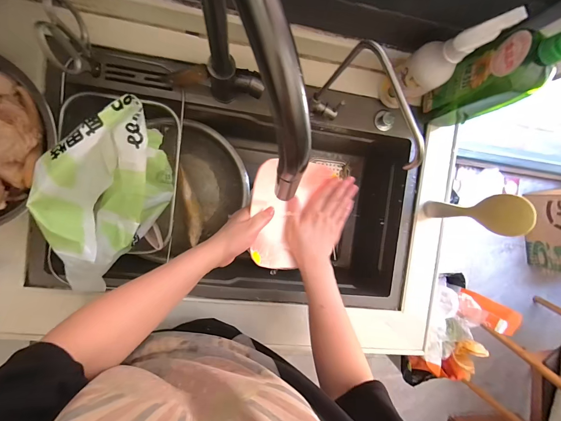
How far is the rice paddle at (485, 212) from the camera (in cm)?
50.0
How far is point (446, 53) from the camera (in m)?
0.437
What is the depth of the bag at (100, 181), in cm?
45.0
